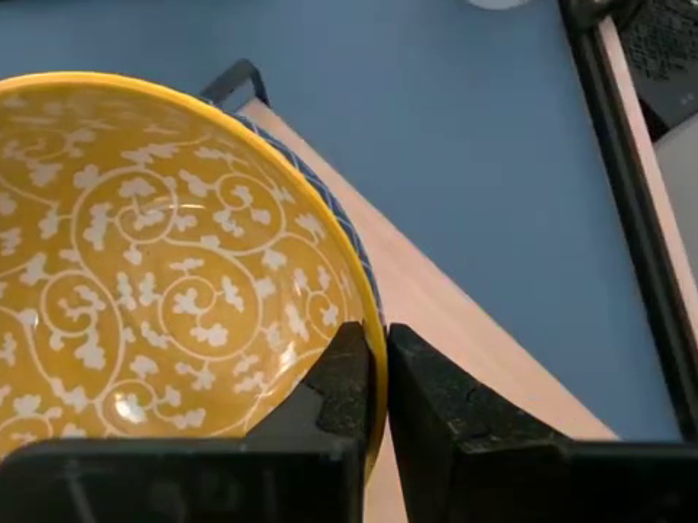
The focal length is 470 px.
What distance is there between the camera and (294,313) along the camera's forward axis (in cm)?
14.2

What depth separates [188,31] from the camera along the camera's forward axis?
47.0cm

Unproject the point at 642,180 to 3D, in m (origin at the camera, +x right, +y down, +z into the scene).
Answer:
(0.236, -0.065, 0.388)

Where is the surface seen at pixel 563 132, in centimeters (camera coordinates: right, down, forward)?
(18.9, -11.4, 42.2)

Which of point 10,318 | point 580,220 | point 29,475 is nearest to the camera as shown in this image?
point 29,475

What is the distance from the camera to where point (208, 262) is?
0.472ft

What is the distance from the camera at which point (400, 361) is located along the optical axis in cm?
8.4

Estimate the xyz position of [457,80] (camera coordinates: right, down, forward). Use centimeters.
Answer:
(10.0, -16.8, 44.1)

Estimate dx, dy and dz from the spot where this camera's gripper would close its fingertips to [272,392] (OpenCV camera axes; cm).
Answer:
(-2.9, 2.1, 3.3)

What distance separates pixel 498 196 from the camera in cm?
40.3

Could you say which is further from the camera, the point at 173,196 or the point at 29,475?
the point at 173,196

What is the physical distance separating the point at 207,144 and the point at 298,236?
0.114 feet

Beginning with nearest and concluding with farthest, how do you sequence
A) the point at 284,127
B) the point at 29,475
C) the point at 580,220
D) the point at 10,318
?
1. the point at 29,475
2. the point at 10,318
3. the point at 284,127
4. the point at 580,220

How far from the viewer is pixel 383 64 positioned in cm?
44.8

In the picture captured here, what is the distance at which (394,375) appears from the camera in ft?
0.284

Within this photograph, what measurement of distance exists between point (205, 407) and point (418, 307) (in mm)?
144

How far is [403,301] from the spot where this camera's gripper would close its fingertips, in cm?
15.3

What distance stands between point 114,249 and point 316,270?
0.205 feet

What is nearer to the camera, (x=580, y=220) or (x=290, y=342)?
(x=290, y=342)

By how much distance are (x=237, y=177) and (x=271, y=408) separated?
0.226 ft

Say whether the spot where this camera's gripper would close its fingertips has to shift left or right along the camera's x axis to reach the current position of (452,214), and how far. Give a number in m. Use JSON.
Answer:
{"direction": "right", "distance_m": 0.081}

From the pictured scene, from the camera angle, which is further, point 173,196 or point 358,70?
point 358,70

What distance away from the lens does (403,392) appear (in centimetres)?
7.9

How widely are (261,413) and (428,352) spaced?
0.243 ft

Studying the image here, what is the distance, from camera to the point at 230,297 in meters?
0.146

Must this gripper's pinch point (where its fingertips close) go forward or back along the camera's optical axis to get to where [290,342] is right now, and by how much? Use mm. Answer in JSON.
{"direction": "forward", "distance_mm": 33}

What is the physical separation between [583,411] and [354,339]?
0.204m
